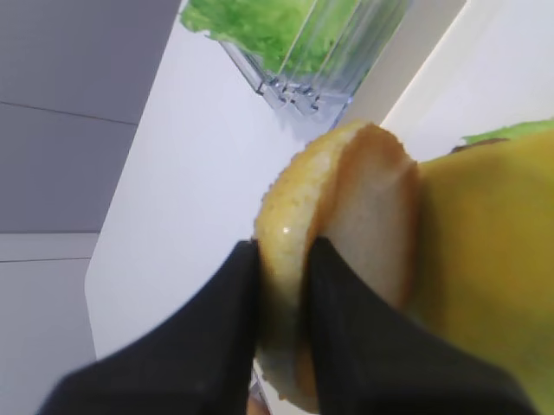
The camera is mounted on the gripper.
Input: Distance of the point at (170,81) from the lens? No need to be exact.
Output: Its depth is about 0.50 metres.
Input: Find the distance between the point at (388,164) and the camera. No need to be exact.
Output: It's 0.15 metres away.
Input: Report the depth value at the point at (42,284). No need to be exact.
Output: That's 0.81 metres.
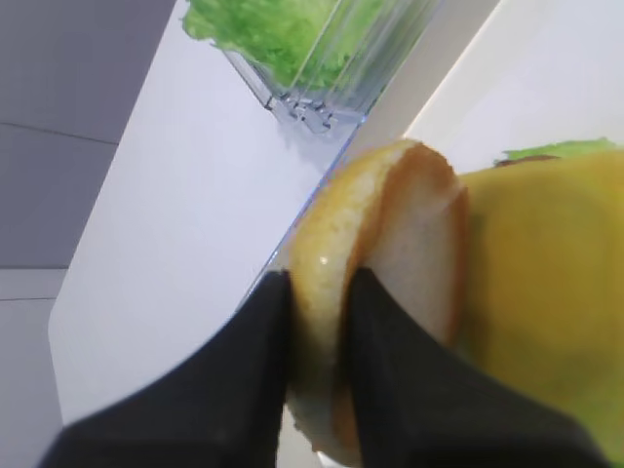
Input: Distance of the point at (42,276) from the lens? No need to be exact.
Output: Its depth is about 0.94 metres.
Input: Find the distance between the point at (422,380) and the camera. No need to be exact.
Output: It's 0.07 metres away.
Input: Report the depth value at the point at (157,228). No need to be exact.
Output: That's 0.48 metres.
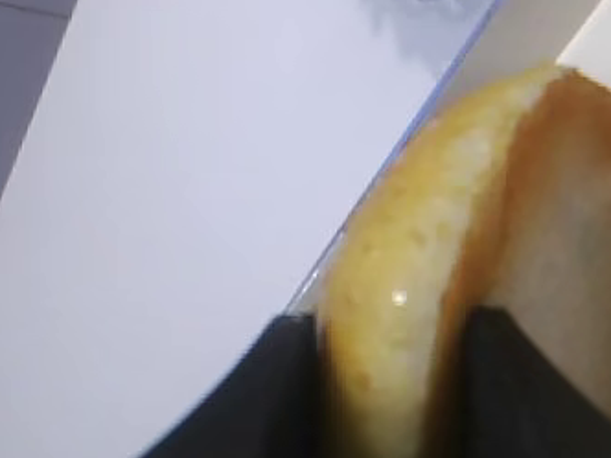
Input: Distance of the golden top bun at pixel (424,263) from the lens? No need to be exact.
Output: Its depth is about 0.11 metres.
Input: Find the distance between the point at (507,166) and the camera. No need to be exact.
Output: It's 0.12 metres away.
Input: Report the depth value at the point at (391,287). No need to be exact.
Output: That's 0.11 metres.
